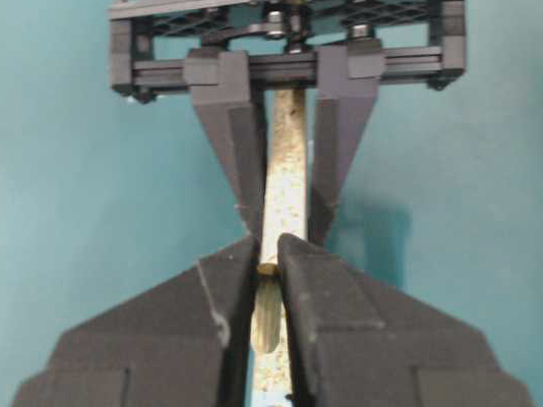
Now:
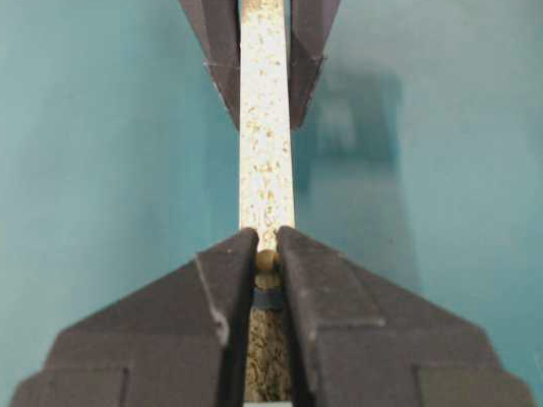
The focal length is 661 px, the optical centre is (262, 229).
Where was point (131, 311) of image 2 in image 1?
on the gripper
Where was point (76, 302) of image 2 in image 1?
out of view
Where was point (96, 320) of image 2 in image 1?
on the gripper
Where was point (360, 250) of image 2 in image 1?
out of view
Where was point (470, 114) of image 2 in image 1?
hidden
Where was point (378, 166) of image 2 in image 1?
hidden
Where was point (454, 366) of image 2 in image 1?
on the gripper
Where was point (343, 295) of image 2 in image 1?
on the gripper
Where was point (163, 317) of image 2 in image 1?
on the gripper
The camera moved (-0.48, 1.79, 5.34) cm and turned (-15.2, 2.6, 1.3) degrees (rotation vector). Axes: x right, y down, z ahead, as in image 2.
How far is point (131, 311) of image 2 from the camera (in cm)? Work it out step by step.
Match in image 1: it moves with the camera, so can't triangulate
Estimated depth ≈ 10.5 cm
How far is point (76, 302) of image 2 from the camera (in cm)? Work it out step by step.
Match in image 1: out of view, so can't triangulate
Estimated depth ≈ 20.2 cm
